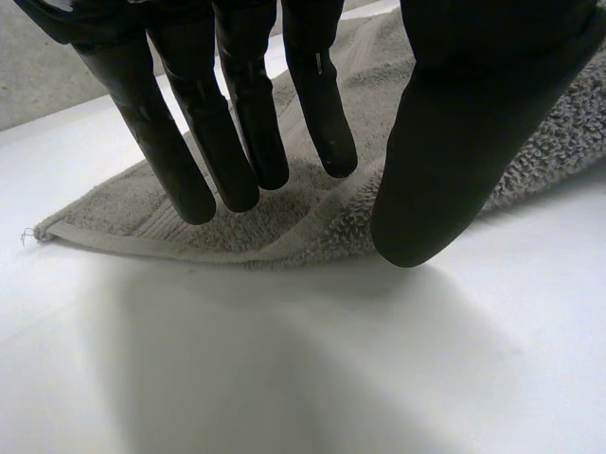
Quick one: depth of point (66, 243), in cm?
17.7 centimetres.

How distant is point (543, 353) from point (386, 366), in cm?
4.1 centimetres.

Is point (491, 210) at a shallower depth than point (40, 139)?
Yes.

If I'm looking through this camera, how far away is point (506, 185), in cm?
13.9 centimetres.

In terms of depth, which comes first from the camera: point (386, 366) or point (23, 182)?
Point (386, 366).

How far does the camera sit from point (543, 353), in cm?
9.7 centimetres.

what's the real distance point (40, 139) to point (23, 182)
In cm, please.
15.4 centimetres.

